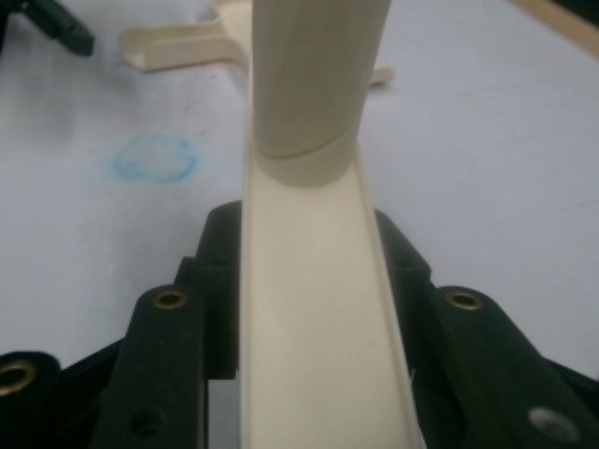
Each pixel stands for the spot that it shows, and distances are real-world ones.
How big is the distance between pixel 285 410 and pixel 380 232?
46 mm

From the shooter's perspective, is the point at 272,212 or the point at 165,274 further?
the point at 165,274

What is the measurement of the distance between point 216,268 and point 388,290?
3.4 centimetres

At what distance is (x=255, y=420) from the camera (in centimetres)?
6.3

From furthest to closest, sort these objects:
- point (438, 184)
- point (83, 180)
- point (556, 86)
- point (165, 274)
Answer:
point (556, 86) → point (438, 184) → point (83, 180) → point (165, 274)

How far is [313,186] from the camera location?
0.313 feet

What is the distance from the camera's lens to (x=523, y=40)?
397 millimetres

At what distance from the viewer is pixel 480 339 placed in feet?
0.214

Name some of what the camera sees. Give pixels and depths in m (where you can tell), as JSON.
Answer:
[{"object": "block", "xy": [315, 309], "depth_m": 0.076}, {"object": "handle", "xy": [315, 64]}]

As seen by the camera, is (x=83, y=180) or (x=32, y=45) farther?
(x=32, y=45)

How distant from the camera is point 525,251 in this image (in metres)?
0.228

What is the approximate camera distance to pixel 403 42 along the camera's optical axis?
37.1 cm

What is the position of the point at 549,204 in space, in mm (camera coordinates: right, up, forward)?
(146, 12, 254)

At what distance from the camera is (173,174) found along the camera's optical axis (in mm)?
233

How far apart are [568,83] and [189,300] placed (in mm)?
389

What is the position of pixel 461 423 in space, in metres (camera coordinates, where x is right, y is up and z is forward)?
(0.023, -0.029, 0.061)

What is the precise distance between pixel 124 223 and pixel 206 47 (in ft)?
0.550

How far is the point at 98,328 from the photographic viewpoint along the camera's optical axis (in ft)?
0.554
